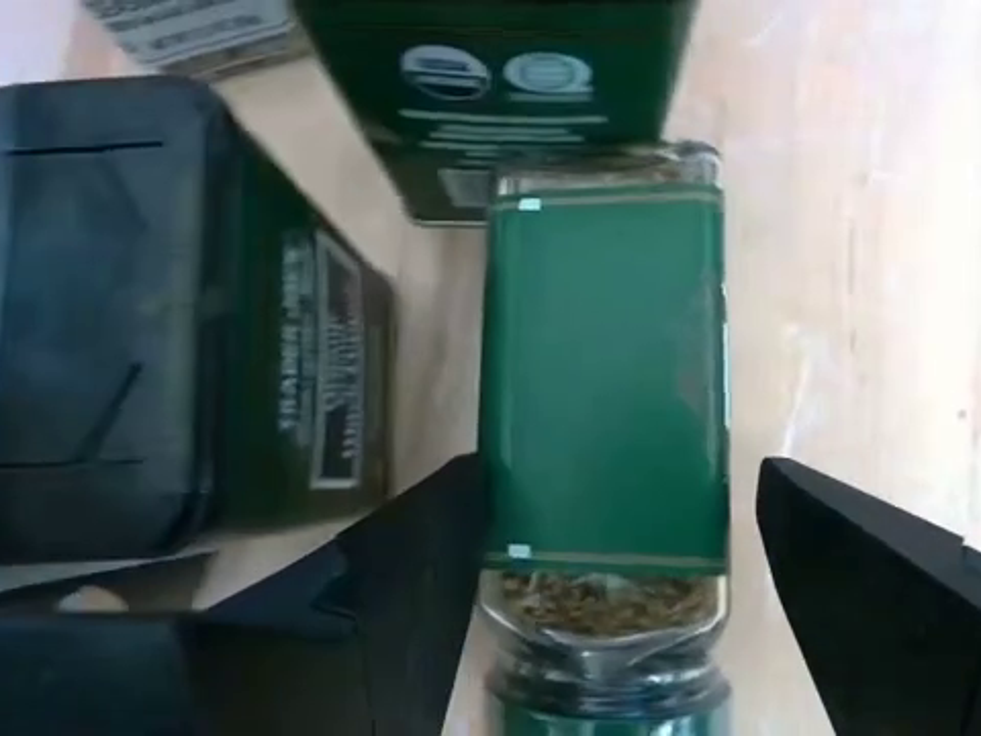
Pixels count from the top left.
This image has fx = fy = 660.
Q: In the wrist camera image, what side-to-side and up-down translation aligns the tool tip with the green-lidded spice jar @ (x=605, y=593)? Answer in cm.
A: right: 0.0cm, down: 1.3cm
Q: The green tin @ (x=479, y=80) left of the gripper?
1) No 2) Yes
A: 2
Q: How far should the fingers shift up or down, in the wrist frame, to be in line with the green tin @ (x=479, y=80)?
1) up: 6.3cm 2) down: 6.3cm
A: 1
Q: how far ahead along the gripper direction is the green tin @ (x=479, y=80)
Answer in cm.
A: 0.8cm
